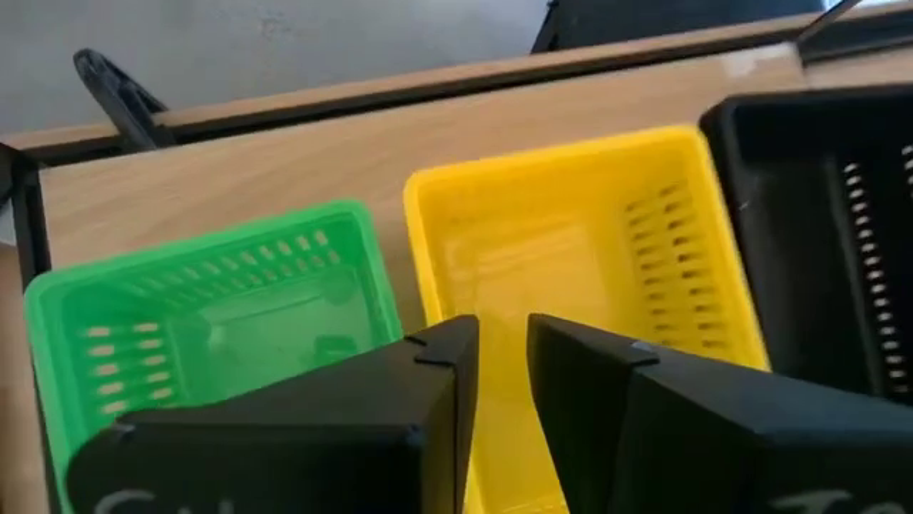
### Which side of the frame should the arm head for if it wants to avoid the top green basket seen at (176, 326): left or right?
right

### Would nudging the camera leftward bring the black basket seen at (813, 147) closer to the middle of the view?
no

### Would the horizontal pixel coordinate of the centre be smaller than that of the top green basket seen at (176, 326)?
no

